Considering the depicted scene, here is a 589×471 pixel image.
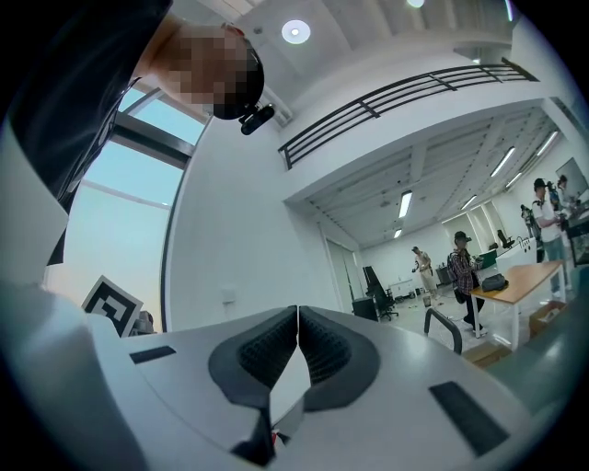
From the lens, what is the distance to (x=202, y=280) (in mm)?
720

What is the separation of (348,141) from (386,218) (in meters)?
2.981

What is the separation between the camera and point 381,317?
3.460 metres

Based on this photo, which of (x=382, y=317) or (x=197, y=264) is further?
(x=382, y=317)

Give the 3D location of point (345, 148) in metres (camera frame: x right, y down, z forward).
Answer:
(0.561, -1.068, 1.432)

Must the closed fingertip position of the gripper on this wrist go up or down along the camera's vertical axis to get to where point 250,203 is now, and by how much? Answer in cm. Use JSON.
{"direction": "up", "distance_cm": 39.5}

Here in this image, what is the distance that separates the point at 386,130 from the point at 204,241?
206.2 centimetres

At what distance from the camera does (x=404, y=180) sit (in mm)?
2113

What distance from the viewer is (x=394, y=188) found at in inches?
90.81

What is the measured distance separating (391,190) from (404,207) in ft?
1.532

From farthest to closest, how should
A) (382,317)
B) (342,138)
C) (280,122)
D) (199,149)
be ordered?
(382,317) > (280,122) > (342,138) > (199,149)

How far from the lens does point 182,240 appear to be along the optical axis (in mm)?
695

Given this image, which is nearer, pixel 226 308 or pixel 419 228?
pixel 226 308

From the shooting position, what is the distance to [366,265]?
521.5 centimetres

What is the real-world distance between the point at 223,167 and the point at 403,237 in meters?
6.009

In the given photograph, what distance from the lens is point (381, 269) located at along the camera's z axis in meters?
4.881

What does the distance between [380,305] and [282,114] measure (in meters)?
5.774

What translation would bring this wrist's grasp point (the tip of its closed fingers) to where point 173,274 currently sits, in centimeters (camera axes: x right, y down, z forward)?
(-67.5, 14.5, 48.8)

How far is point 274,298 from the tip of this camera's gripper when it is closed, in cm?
115.3

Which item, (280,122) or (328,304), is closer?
(328,304)

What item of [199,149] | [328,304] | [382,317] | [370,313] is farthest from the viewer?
[382,317]

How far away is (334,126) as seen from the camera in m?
1.796

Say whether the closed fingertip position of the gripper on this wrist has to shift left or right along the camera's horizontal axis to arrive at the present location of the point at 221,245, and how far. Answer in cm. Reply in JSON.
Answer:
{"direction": "left", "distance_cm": 54.0}

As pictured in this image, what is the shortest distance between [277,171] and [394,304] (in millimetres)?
5712

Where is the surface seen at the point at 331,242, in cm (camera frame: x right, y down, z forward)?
(88.2, 10.6, 358.5)

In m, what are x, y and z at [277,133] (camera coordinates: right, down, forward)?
(-0.474, -2.394, 2.715)

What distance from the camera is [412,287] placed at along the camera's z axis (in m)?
4.168
